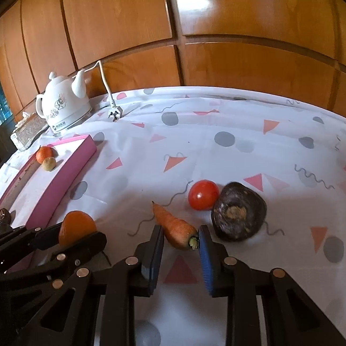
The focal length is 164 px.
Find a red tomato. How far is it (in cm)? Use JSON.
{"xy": [203, 195], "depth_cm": 14.3}
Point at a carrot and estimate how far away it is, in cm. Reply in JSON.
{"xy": [174, 226], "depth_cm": 11.7}
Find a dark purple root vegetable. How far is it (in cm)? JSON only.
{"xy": [238, 211], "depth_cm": 12.2}
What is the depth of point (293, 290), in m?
0.050
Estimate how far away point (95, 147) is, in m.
0.240
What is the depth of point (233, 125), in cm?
23.5
